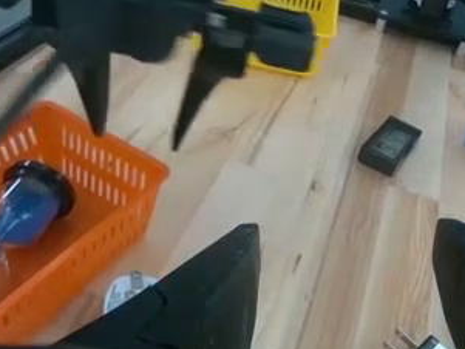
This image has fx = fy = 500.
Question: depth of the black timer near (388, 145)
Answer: 43.7cm

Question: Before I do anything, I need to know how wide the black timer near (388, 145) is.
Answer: 3.5cm

